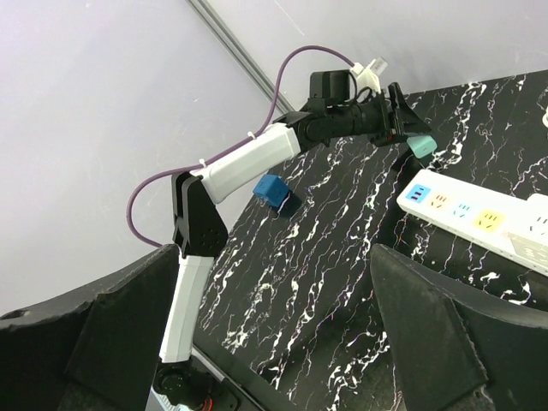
> What's the z-distance of the spot at column 53, row 86 from the camera?
70.7 centimeters.
> Find the depth of the spot at column 445, row 326.
8.4 centimeters.
> is the spot at column 533, row 221 nearer to camera compared to the spot at column 369, row 127
Yes.
> Is the spot at column 483, row 193 nearer the camera than the spot at column 125, row 91 is?
Yes.
> distance from camera to the spot at column 292, row 288?
67.3 centimeters.
> Tell me the distance between the spot at column 292, row 288 and the spot at column 53, row 86.
66.2 centimeters.
